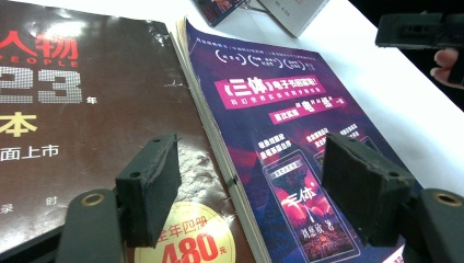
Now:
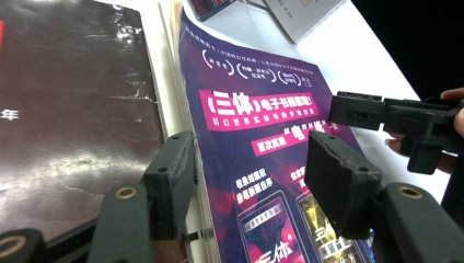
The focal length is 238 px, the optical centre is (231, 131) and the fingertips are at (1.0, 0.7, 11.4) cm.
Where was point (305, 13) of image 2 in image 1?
[301, 9]
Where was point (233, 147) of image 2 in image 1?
[253, 119]
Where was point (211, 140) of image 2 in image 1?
[231, 116]
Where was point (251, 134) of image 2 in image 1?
[267, 108]
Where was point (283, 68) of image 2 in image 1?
[288, 57]
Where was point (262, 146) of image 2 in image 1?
[278, 116]
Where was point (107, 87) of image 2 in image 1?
[152, 79]
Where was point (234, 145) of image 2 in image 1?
[253, 117]
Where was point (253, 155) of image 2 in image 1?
[271, 123]
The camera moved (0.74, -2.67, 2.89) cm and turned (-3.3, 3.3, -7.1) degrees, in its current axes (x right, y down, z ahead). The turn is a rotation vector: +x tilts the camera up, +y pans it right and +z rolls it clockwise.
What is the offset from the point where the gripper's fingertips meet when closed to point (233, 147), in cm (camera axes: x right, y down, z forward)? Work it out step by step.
In image 1: (253, 119)
Lens distortion: small
With the camera's turn undone = (253, 119) rotated by (3.3, -3.3, 7.1) degrees = (241, 107)
Parallax in y = 107 - 147 = -40 px
Pixels from centre = 107 - 131 = -24 px
Depth = (focal length * move down - pixels from centre * move ahead) / parallax = (238 * (-2.67) - (-24) * 2.89) / (-40) = (-635.46 - (-69.36)) / (-40) = -566.1 / (-40) = 14.2 cm
Right of the camera = (x - centre x) * depth / focal length = (233 - 231) * 14.2 / 238 = 0.1 cm
Down from the camera = (y - centre y) * depth / focal length = (147 - 131) * 14.2 / 238 = 1.0 cm
Offset = (right, down, depth) - fingertips = (0.1, 1.0, 14.2) - (1.0, 0.7, 11.4) = (-0.9, 0.3, 2.8) cm
Between the fingers? no
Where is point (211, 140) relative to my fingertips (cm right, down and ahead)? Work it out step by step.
In image 1: (231, 116)
Lens distortion: small
With the camera's turn undone = (231, 116) rotated by (3.3, -3.3, 7.1) degrees = (220, 101)
Parallax in y = 101 - 140 = -39 px
Pixels from centre = 101 - 131 = -30 px
Depth = (focal length * move down - pixels from centre * move ahead) / parallax = (238 * (-2.67) - (-30) * 2.89) / (-39) = (-635.46 - (-86.7)) / (-39) = -548.76 / (-39) = 14.1 cm
Right of the camera = (x - centre x) * depth / focal length = (211 - 231) * 14.1 / 238 = -1.2 cm
Down from the camera = (y - centre y) * depth / focal length = (140 - 131) * 14.1 / 238 = 0.5 cm
Offset = (right, down, depth) - fingertips = (-1.2, 0.5, 14.1) - (1.0, 0.7, 11.4) = (-2.2, -0.2, 2.7) cm
Between the fingers? no
